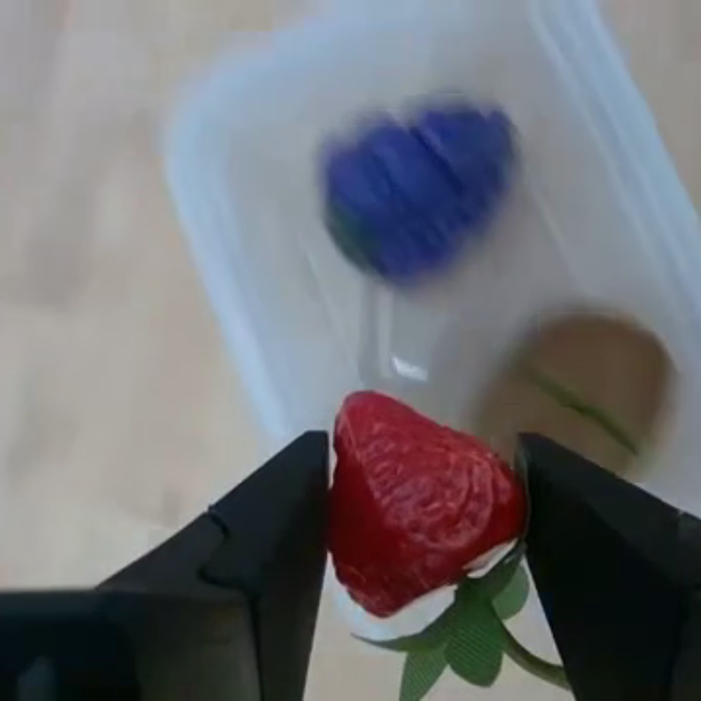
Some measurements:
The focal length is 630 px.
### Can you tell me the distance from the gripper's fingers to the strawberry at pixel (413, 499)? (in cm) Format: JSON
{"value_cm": 1.9}

